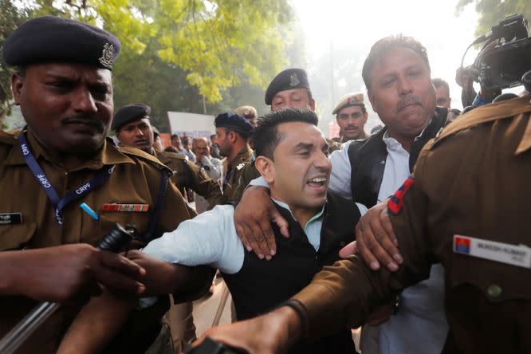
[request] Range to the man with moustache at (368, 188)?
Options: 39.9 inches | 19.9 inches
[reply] 39.9 inches
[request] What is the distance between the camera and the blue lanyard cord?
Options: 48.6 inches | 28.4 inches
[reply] 28.4 inches
